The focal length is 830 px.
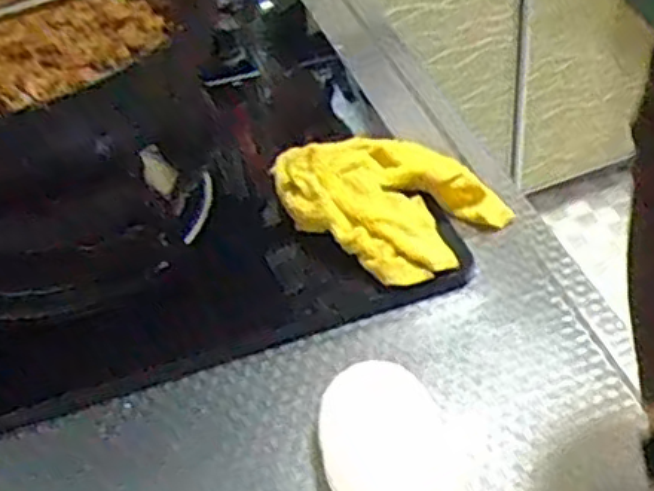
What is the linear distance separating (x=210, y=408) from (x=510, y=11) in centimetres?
106.8

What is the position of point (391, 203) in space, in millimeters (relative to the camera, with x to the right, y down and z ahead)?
(44, -28, 570)

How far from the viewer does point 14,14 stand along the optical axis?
0.551 m

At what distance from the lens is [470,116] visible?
1525 millimetres

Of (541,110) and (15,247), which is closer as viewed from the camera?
(15,247)

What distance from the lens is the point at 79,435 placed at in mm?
500

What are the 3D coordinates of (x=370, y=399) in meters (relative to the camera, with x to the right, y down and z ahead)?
(0.025, 0.087, 0.472)

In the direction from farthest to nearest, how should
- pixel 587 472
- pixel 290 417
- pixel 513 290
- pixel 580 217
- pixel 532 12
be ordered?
pixel 580 217
pixel 532 12
pixel 513 290
pixel 290 417
pixel 587 472

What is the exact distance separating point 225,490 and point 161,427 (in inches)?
2.30

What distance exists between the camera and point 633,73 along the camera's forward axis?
5.095 feet

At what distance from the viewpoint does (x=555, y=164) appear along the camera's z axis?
161.8cm

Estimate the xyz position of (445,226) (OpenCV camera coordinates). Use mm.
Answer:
(84, -14, 594)

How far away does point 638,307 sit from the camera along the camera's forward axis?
357 mm

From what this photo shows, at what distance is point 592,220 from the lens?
65.62 inches

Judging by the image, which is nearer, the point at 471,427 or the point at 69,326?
the point at 471,427

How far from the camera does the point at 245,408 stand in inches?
19.66

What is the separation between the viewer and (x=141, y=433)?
0.494 metres

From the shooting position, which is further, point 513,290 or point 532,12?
point 532,12

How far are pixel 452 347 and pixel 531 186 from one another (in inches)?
46.20

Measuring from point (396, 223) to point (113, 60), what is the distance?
7.64 inches

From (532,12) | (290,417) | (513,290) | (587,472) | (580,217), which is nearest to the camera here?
(587,472)

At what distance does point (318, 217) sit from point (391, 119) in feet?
3.440

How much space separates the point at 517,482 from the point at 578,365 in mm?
94
